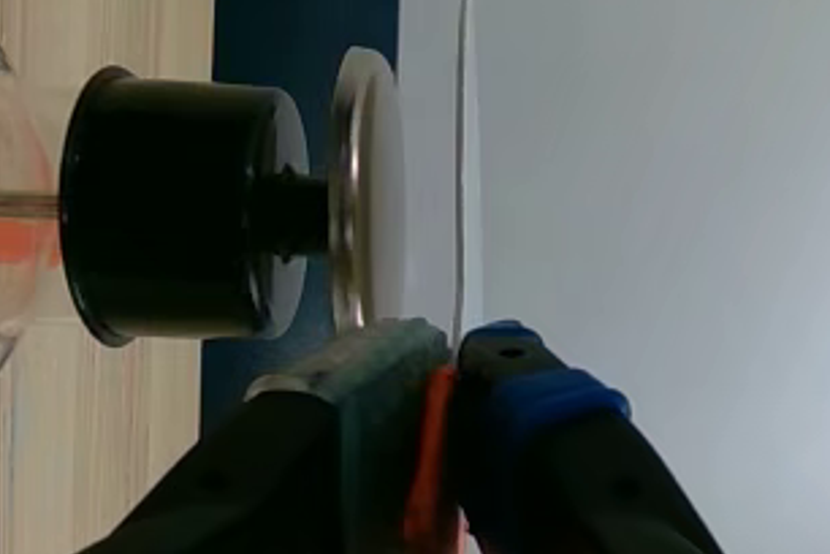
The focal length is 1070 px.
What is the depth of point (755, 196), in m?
1.346
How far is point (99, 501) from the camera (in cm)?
42.7
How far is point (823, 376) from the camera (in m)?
1.659
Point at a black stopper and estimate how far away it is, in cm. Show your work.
Pixel: (193, 215)
Edges: (193, 82), (193, 335)
Size in pixels = 335 - 82 = 253 px
Physical size: about 3.4 cm
Distance = focal length * physical size / size in pixels = 1070 * 3.4 / 253 = 14.4 cm
